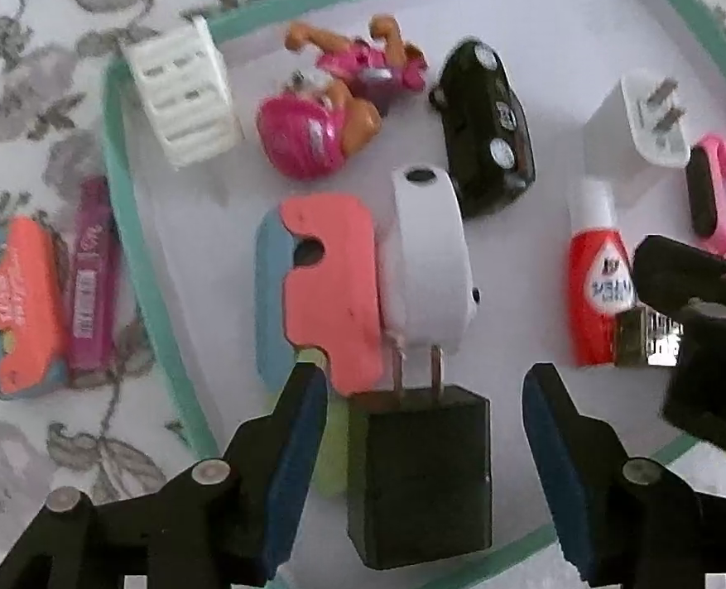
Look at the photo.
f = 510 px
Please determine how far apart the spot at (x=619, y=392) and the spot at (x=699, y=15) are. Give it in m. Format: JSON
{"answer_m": 0.202}
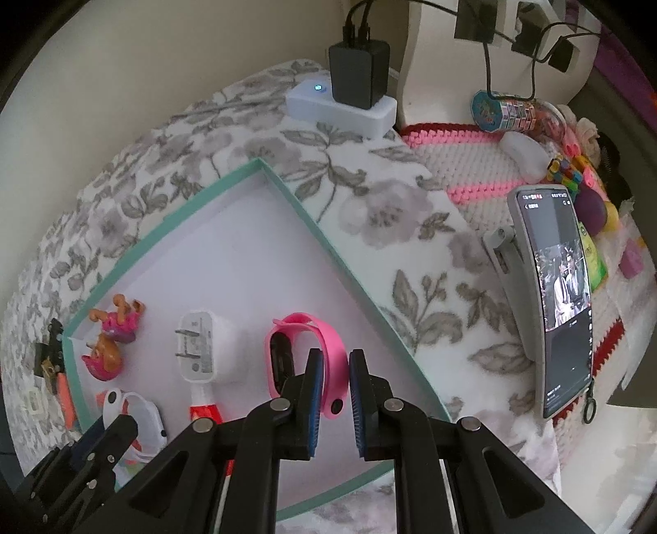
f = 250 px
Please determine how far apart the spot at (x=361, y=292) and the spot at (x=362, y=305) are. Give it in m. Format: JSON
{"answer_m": 0.018}
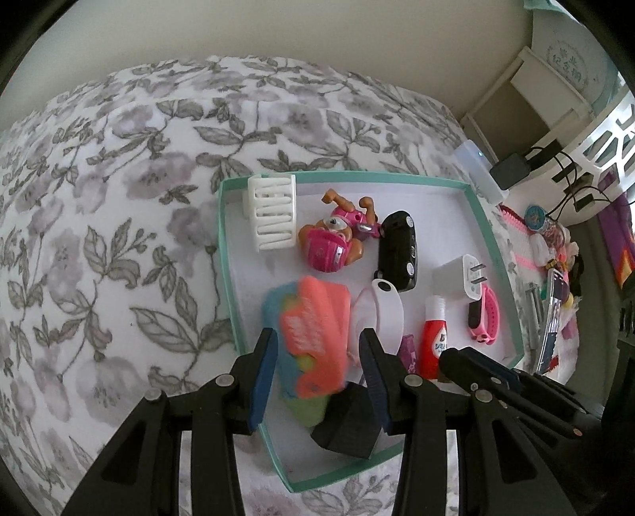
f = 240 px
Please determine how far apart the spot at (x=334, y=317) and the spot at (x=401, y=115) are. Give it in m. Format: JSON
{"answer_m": 0.342}
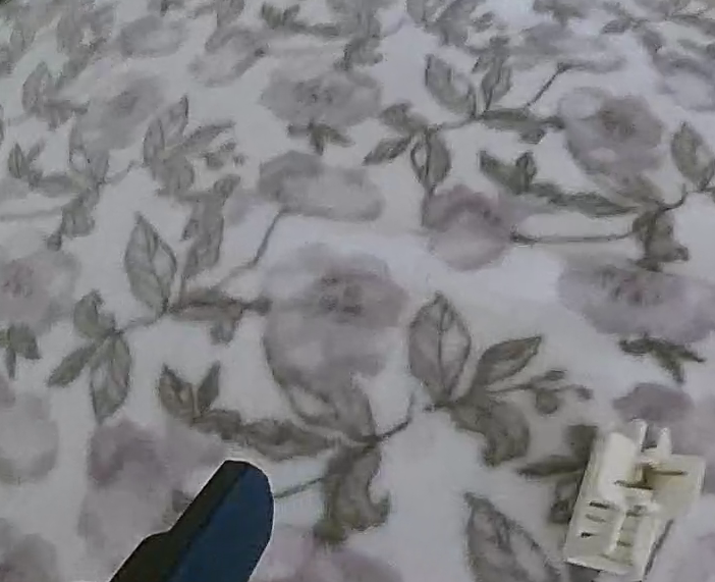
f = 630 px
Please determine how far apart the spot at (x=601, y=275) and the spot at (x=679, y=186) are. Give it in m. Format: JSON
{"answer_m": 0.088}
